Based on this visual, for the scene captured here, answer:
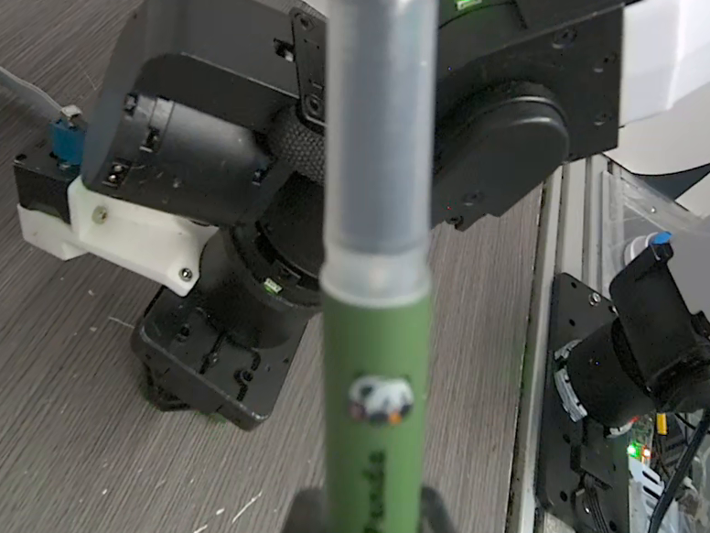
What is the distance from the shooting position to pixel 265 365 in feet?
0.925

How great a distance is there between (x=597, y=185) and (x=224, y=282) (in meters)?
0.520

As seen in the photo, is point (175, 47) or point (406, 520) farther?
point (175, 47)

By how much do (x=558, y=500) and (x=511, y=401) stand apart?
66 mm

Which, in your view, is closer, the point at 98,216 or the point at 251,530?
the point at 98,216

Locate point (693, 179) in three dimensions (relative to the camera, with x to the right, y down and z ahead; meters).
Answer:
(0.389, -0.095, 0.692)

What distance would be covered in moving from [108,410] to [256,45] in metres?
0.231

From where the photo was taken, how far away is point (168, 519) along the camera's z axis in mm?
328

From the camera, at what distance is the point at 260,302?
25.8 centimetres

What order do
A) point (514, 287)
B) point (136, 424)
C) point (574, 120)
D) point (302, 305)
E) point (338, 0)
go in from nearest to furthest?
point (338, 0) → point (574, 120) → point (302, 305) → point (136, 424) → point (514, 287)

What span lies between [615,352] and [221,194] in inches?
13.44

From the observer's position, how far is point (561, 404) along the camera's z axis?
470mm

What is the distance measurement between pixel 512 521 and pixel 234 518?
7.28 inches

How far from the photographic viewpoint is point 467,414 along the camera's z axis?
1.447 ft

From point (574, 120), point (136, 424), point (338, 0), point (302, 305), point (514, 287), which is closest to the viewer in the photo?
point (338, 0)

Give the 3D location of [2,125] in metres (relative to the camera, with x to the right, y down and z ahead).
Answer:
(-0.227, -0.086, 0.388)

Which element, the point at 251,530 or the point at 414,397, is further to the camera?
the point at 251,530

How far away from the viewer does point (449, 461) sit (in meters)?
0.417

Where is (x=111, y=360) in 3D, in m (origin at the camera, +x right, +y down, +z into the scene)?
(-0.135, 0.046, 0.351)

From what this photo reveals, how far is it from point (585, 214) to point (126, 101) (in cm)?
54.5

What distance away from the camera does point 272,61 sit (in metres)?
0.179

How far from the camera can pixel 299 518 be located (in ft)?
0.249

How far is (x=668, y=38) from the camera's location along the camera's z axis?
6.41 inches
